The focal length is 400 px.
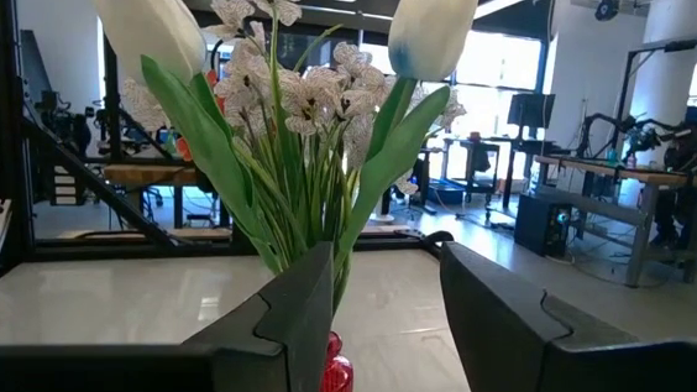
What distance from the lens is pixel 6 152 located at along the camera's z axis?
631 millimetres

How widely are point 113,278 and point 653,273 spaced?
3701mm

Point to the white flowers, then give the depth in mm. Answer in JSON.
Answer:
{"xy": [299, 111], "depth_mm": 207}

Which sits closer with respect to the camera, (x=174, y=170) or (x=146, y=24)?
(x=146, y=24)

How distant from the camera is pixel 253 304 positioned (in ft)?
0.230

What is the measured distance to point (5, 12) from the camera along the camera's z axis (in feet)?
1.961

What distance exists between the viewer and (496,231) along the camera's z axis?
3.959m

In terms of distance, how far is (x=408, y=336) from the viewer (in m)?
0.512

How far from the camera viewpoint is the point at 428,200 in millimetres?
4716

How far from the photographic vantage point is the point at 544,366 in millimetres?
60

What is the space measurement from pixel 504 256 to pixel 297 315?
3.489m

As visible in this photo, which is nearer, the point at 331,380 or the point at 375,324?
the point at 331,380

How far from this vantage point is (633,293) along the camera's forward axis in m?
2.678

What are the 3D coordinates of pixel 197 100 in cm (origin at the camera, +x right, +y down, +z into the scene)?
(-5.9, -3.7, 15.7)

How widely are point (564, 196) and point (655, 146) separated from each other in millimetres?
786

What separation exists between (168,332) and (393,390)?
281 millimetres

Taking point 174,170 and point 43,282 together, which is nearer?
point 43,282

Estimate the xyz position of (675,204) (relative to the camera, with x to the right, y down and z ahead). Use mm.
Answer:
(2473, 66, 2941)
